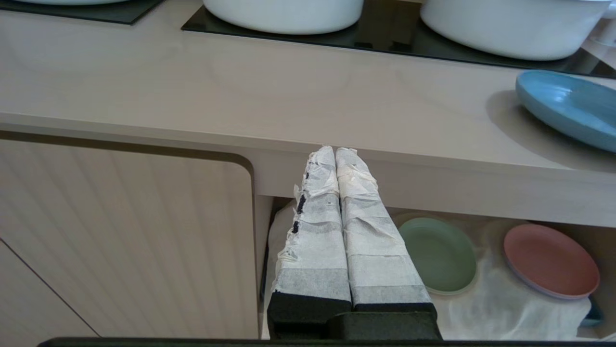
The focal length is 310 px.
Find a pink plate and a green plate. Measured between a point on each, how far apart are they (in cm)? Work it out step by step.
Pink plate: at (550, 260), depth ≈ 78.1 cm
Green plate: at (441, 253), depth ≈ 77.9 cm
Gap across the image ≈ 27.6 cm
Depth gap = 78.1 − 77.9 = 0.2 cm
Straight-line distance = √(gap across the image² + depth gap²) = √(27.6² + 0.2²) = 27.6 cm
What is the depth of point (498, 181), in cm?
38.5
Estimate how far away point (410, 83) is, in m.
0.484
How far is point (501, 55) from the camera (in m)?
0.601
